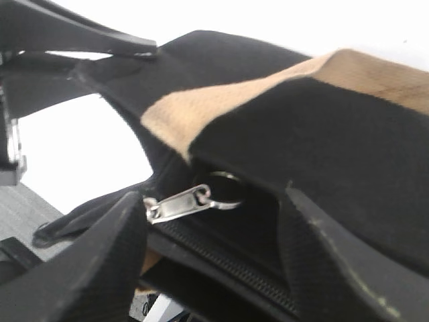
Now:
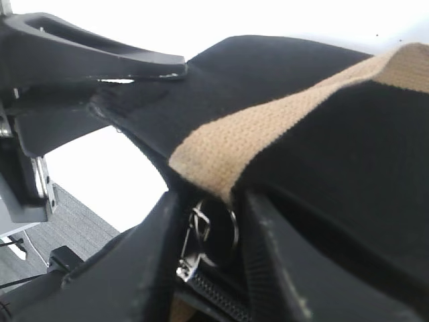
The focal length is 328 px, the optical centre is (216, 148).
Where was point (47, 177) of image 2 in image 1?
[19, 144]
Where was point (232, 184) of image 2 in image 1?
[193, 139]
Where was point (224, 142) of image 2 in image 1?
[190, 106]
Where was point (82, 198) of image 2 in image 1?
[36, 186]
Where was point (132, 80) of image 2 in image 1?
[111, 55]
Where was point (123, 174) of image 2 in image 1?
[82, 161]
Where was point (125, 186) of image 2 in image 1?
[84, 174]
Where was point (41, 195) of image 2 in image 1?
[12, 161]
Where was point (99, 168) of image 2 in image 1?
[57, 155]
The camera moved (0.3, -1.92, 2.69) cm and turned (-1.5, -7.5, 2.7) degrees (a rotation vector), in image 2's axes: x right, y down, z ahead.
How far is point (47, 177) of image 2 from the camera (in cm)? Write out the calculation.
Same point in image 1: (19, 144)
Lens distortion: small
Corrected for the turn = (19, 144) rotated by (1.5, 7.5, -2.7) degrees = (73, 144)
Parallax in y = 144 − 177 = -33 px
Pixels from centre = 144 − 148 = -4 px
Depth = (focal length × move down − pixels from centre × move ahead) ÷ parallax = (328 × (-1.92) − (-4) × 2.69) ÷ (-33) = (-629.76 − (-10.76)) ÷ (-33) = -619 ÷ (-33) = 18.8 cm
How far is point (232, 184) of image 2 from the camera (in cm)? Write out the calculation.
Same point in image 1: (193, 139)
Lens distortion: small
Corrected for the turn = (193, 139) rotated by (1.5, 7.5, -2.7) degrees = (235, 130)
Parallax in y = 130 − 184 = -54 px
Pixels from centre = 130 − 148 = -18 px
Depth = (focal length × move down − pixels from centre × move ahead) ÷ parallax = (328 × (-1.92) − (-18) × 2.69) ÷ (-54) = (-629.76 − (-48.42)) ÷ (-54) = -581.34 ÷ (-54) = 10.8 cm
